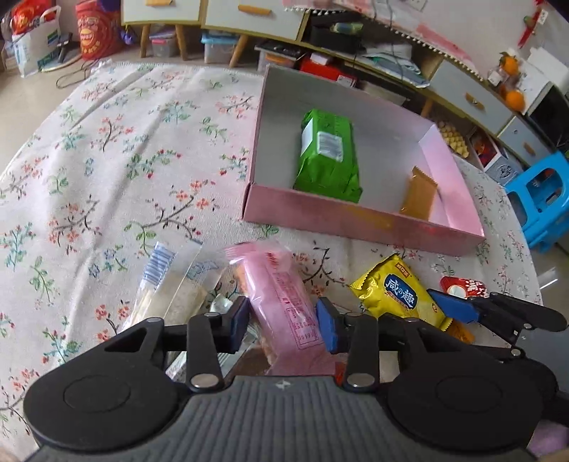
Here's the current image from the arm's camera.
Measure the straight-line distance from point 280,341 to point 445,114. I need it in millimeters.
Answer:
1476
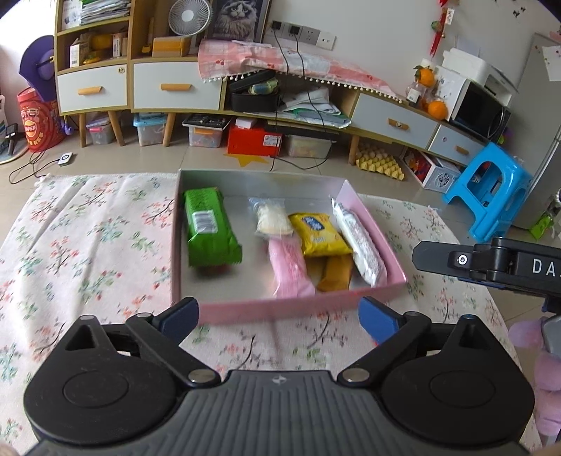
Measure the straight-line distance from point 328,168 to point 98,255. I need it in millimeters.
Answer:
1046
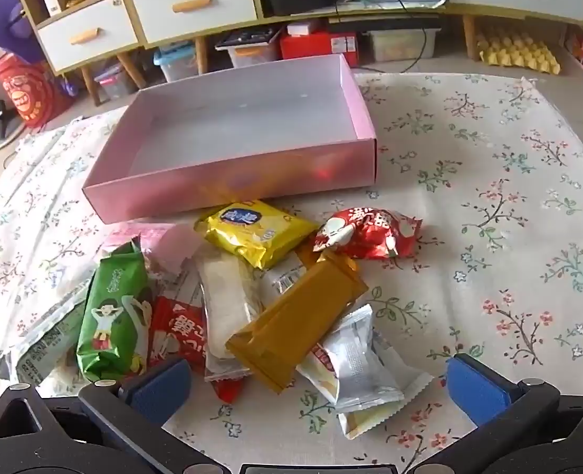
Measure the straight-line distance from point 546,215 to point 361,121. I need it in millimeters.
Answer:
184
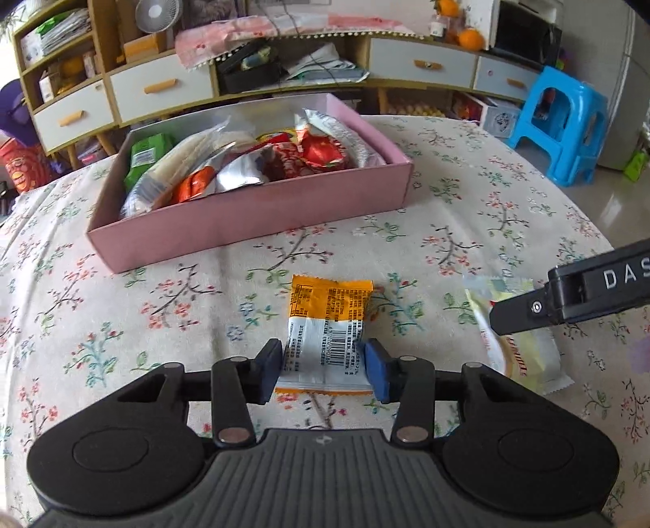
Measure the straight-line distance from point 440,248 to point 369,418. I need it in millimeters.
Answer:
139
